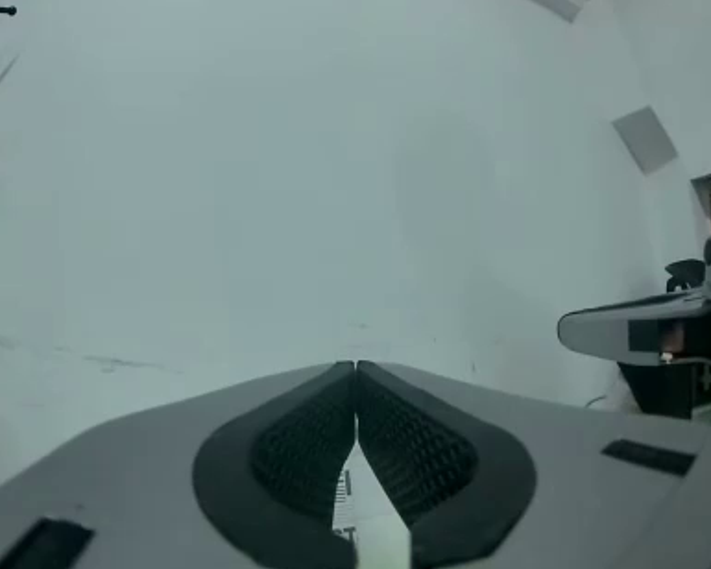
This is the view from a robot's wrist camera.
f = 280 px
Q: Where along the depth axis is the surface at (215, 117), counting from the camera?
Options: 22 centimeters | 37 centimeters
A: 37 centimeters
Q: Kindly provide the distance between the surface at (318, 60) and the surface at (215, 117).
Options: 22 centimeters | 102 centimeters | 48 centimeters
A: 22 centimeters
Q: Give me the depth of the surface at (394, 128).
Options: 29 centimeters | 45 centimeters
A: 45 centimeters
Q: Depth comparison between the surface at (392, 477) and the surface at (167, 60): which is farther?
Options: the surface at (392, 477) | the surface at (167, 60)
A: the surface at (167, 60)
Q: Of the surface at (146, 211) and the surface at (346, 143), which lies nearer to the camera?
Options: the surface at (146, 211) | the surface at (346, 143)
A: the surface at (146, 211)
Q: Can you tell if the surface at (318, 60) is more than 90 centimeters away from the camera?
Options: No | Yes
A: No
Q: What's the spatial distance between the surface at (167, 60) and the surface at (346, 143)?
Options: 10 centimeters | 19 centimeters | 5 centimeters | 37 centimeters
A: 37 centimeters
